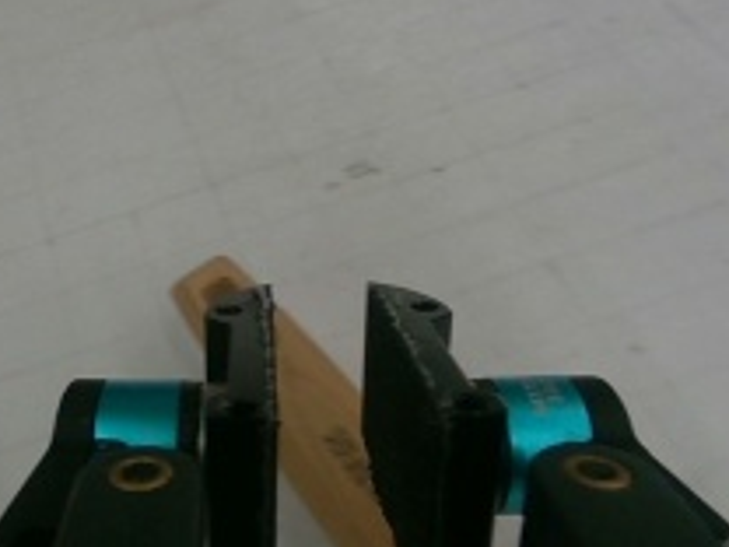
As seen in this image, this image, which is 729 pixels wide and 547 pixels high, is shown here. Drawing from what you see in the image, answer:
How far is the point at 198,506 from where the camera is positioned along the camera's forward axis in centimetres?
5.9

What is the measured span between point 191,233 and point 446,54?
9.8 cm

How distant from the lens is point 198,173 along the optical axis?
0.216 meters

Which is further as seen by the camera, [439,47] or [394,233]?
[439,47]

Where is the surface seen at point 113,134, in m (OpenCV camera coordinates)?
(-0.076, -0.042, 0.225)

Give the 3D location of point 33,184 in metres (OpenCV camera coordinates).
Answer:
(-0.097, -0.027, 0.214)

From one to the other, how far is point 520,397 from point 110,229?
152 mm

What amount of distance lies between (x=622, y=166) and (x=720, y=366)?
0.061m

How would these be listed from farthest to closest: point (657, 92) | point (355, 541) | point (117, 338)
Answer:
point (657, 92), point (117, 338), point (355, 541)

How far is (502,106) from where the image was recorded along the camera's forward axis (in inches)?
9.03

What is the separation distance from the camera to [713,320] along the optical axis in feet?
0.619

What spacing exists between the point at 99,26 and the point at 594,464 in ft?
0.779

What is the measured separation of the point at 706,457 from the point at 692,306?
38 mm

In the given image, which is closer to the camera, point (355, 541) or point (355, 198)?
point (355, 541)

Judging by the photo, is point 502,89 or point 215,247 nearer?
point 215,247

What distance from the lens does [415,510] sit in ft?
0.274

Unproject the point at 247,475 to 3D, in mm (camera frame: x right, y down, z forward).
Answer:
(-12, 20, 73)

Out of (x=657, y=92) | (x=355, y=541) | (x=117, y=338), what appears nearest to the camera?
(x=355, y=541)

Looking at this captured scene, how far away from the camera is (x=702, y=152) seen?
0.717 feet

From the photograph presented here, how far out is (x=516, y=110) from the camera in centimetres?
22.9

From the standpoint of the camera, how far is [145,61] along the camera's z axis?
24.4 cm

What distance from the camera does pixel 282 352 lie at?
7.01 inches

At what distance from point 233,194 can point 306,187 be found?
2.0cm
